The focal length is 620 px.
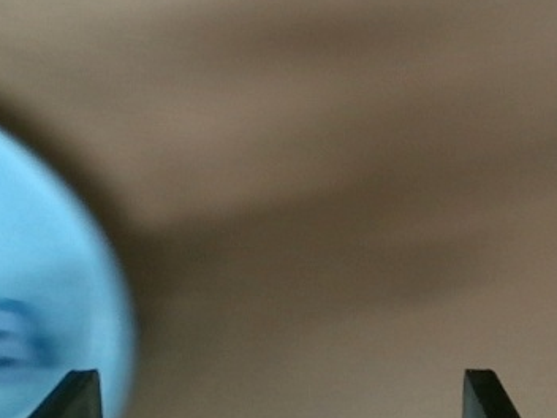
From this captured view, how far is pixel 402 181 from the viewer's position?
243 mm

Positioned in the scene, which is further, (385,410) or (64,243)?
(385,410)

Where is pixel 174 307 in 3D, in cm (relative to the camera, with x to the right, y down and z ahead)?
(-4.3, 4.0, 26.4)

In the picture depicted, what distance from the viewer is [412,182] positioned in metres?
0.24

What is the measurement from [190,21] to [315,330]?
13.9 cm

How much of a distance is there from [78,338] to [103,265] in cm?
4.8

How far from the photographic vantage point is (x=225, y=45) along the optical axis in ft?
0.72

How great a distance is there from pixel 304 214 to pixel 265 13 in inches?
3.17

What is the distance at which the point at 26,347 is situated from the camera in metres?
0.26

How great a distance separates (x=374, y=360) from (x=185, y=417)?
88mm

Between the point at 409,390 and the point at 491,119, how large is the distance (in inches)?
5.11

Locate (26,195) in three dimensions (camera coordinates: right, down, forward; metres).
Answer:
(-0.092, -0.005, 0.233)

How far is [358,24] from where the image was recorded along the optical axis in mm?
218

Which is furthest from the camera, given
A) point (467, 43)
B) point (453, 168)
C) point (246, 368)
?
point (246, 368)

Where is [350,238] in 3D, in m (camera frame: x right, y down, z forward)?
(0.030, 0.012, 0.252)

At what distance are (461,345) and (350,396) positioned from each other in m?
0.06

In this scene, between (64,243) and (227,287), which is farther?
(227,287)

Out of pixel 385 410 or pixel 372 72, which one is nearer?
pixel 372 72

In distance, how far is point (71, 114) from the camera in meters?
0.23

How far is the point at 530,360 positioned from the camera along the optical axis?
0.28 metres

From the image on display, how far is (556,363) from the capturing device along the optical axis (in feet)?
0.92

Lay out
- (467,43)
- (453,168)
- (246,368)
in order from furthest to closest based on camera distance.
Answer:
(246,368), (453,168), (467,43)

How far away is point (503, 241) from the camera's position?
0.25m
